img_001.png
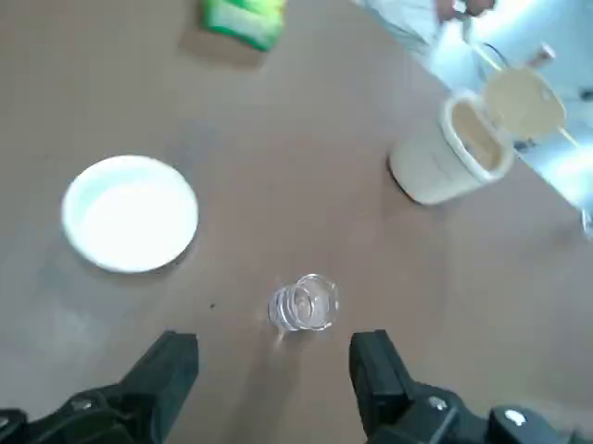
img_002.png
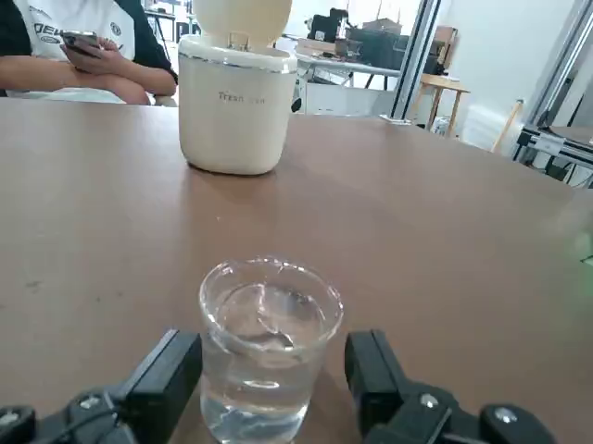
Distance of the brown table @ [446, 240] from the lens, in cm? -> The photo places the brown table @ [446, 240] at a depth of 37.2cm.
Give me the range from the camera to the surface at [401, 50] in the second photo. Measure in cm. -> The depth at the surface at [401, 50] in the second photo is 258.1cm.
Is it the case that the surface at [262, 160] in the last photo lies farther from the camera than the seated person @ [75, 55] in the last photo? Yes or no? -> No
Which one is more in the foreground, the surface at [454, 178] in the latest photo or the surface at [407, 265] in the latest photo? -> Of the surface at [454, 178] in the latest photo and the surface at [407, 265] in the latest photo, the lower depth value goes to the surface at [407, 265] in the latest photo.
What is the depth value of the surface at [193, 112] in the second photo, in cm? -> The surface at [193, 112] in the second photo has a depth from the camera of 38.9cm.
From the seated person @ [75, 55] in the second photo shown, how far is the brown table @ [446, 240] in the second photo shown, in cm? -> Measured in 3D, the distance from the seated person @ [75, 55] in the second photo shown to the brown table @ [446, 240] in the second photo shown is 100.6cm.
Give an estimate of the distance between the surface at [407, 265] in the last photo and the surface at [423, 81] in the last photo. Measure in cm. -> Measured point to point, the surface at [407, 265] in the last photo and the surface at [423, 81] in the last photo are 248.4cm apart.
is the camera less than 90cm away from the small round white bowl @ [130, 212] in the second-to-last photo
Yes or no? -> Yes
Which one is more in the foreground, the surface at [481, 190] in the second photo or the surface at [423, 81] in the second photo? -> Looking at the surface at [481, 190] in the second photo and the surface at [423, 81] in the second photo, the camera sits closer to the surface at [481, 190] in the second photo.
